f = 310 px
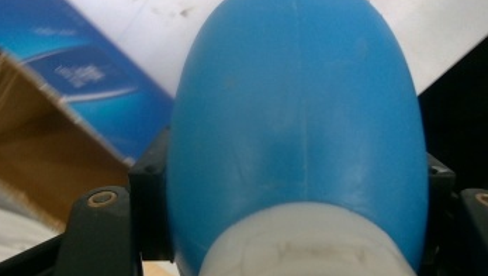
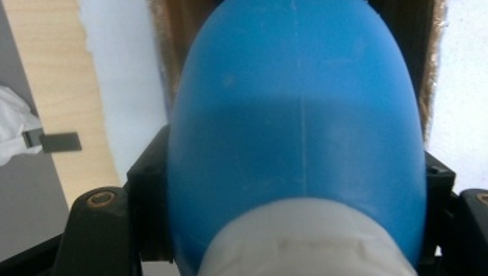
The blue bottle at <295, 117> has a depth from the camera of 0.063 metres.
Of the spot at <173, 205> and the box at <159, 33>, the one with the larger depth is the box at <159, 33>.
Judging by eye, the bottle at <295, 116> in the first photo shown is 0.064 metres from the camera.
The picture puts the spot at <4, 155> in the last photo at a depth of 1.046 metres.
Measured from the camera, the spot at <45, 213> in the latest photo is 1.159 metres away.
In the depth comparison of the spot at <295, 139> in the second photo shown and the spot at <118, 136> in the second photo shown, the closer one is the spot at <295, 139> in the second photo shown.
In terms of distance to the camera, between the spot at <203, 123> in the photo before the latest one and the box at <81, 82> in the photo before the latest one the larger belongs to the box at <81, 82> in the photo before the latest one.
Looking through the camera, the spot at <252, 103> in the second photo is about 0.064 metres away.
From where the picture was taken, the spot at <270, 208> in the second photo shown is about 0.060 metres away.
